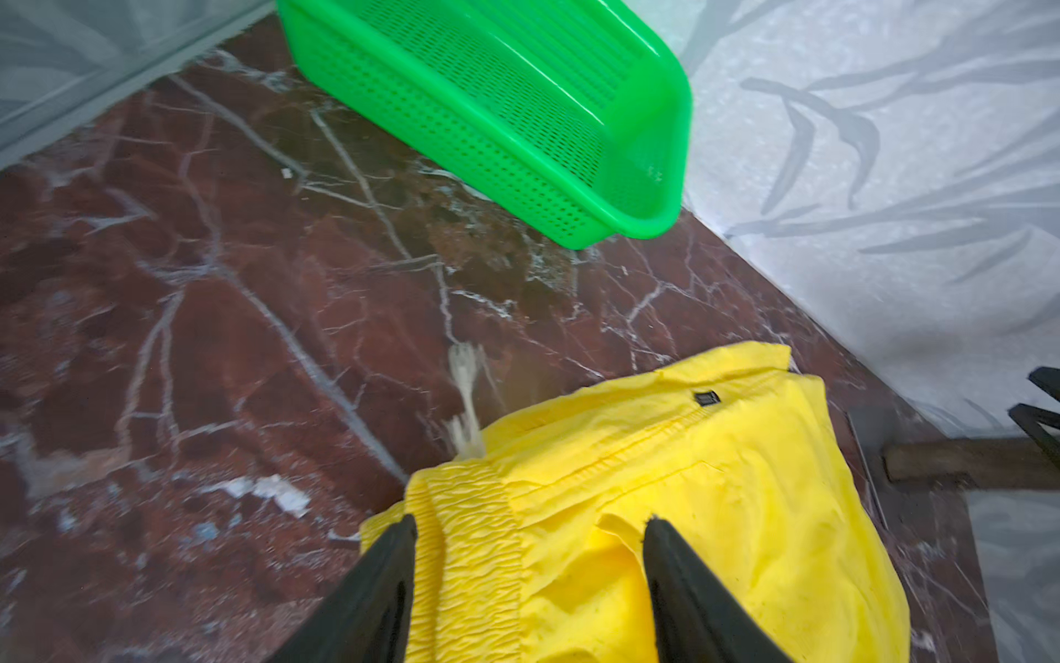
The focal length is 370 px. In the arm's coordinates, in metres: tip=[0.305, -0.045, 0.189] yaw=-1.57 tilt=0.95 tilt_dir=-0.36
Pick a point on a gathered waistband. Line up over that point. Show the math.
Gathered waistband: pixel (470, 517)
Spot straight below the gripper: (429, 518)
Error right in the image ≈ 0.022 m
Error up in the image ≈ 0.000 m
Image right, in the arm's axes = (cos(yaw), sin(yaw)) = (cos(-1.57), sin(-1.57)) = (0.001, -1.000)
Image up, in the arm's axes = (-sin(yaw), cos(yaw)) = (1.000, 0.001)
Move = error right × image right + error up × image up = 0.022 × (0.001, -1.000) + 0.000 × (1.000, 0.001) = (0.000, -0.022) m
Target = tip + move = (0.305, -0.045) + (0.000, -0.022) = (0.305, -0.067) m
Length of the move = √(0.000² + (-0.022)²) = 0.022 m
Lined up before the move (within 0.02 m)? 0.022 ≥ 0.02, so no
